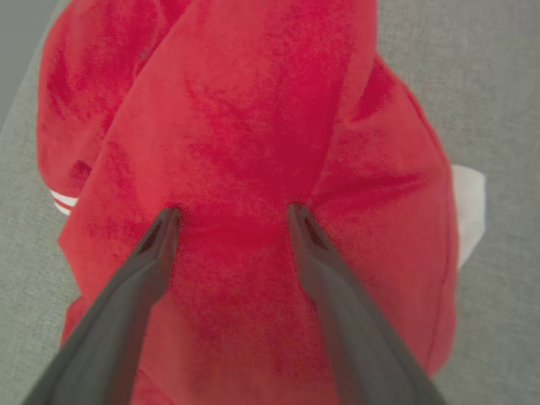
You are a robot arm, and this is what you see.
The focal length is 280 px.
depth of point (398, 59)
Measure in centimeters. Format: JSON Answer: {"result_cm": 16.3}
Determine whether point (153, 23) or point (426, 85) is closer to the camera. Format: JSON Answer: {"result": "point (153, 23)"}
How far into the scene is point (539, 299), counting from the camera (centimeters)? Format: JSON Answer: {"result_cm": 13.9}
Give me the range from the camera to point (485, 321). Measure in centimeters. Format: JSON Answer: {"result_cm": 13.9}
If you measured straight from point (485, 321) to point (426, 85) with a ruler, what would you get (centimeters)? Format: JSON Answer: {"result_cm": 12.8}
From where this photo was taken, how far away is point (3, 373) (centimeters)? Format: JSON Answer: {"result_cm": 15.0}
